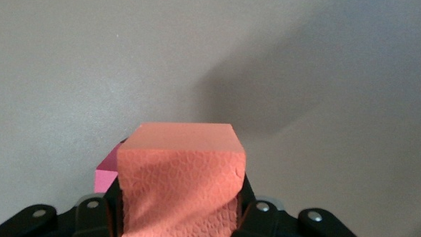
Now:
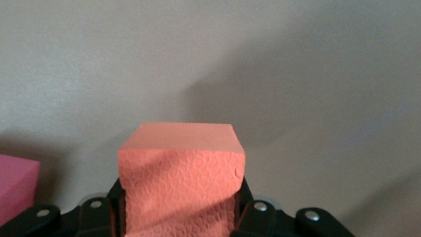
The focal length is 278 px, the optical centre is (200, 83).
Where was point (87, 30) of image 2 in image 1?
[218, 29]
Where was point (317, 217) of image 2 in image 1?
on the gripper
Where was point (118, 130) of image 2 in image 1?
[248, 118]
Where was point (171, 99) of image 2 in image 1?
[295, 85]
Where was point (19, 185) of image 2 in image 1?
hidden
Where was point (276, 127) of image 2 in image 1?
[398, 104]
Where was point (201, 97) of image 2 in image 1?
[323, 81]
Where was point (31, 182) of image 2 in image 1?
hidden
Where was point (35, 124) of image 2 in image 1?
[175, 117]
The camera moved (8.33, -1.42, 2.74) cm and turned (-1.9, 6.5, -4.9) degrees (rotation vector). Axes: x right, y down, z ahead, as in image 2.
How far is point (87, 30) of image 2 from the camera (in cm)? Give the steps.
Same point in image 1: (218, 29)
Lens distortion: small
With the camera's turn undone = (218, 29) rotated by (1.9, -6.5, 4.9) degrees = (191, 20)
Disparity in x = 191 - 87 = 104 px
Pixels from centre = 191 - 200 = -9 px
Depth = (focal length * move right - pixels from centre * move ahead) / disparity = (278 * 8.33 - (-9) * 2.74) / 104 = (2315.74 - (-24.66)) / 104 = 2340.4 / 104 = 22.5 cm
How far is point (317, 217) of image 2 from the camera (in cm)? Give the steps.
Same point in image 1: it moves with the camera, so can't triangulate
Estimated depth ~ 10.4 cm
